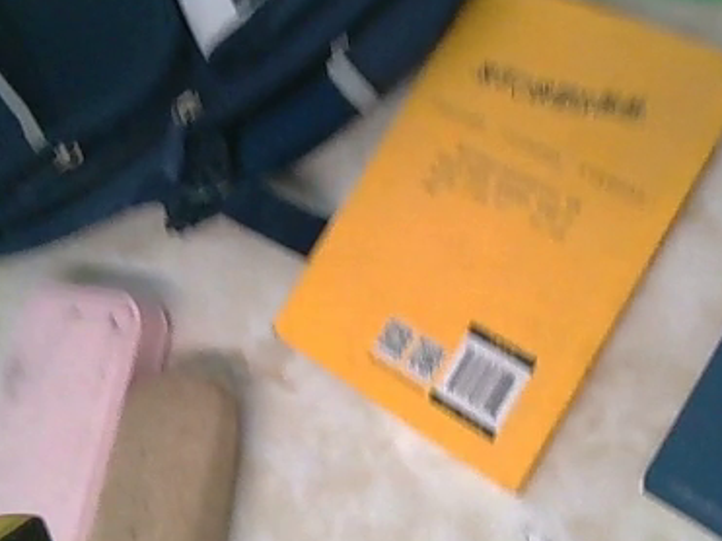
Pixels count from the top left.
Question: Which object has less sideways clearance from the picture's right border, the tan pouch or the orange-yellow book?
Answer: the orange-yellow book

Question: Which way would you flick the orange-yellow book, right or left from the camera's view, to widen its gap to the tan pouch?
Answer: right

Question: If the camera wanted to lean toward the navy backpack at column 176, row 2, which way would it lean, right or left?
Answer: left

